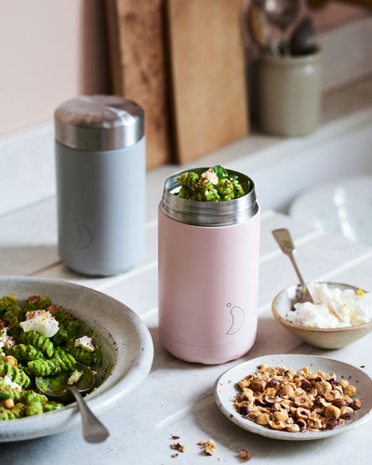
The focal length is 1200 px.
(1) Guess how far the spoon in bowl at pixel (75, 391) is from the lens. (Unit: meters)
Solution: 0.971 m
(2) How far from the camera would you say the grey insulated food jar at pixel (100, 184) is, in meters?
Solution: 1.202 m
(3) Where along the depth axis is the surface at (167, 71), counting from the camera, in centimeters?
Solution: 155.7 cm
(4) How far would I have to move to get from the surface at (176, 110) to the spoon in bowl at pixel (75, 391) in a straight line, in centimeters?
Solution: 66.2 cm
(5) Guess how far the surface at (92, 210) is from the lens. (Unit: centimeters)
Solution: 121.5 cm
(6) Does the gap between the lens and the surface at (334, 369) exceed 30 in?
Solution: Yes
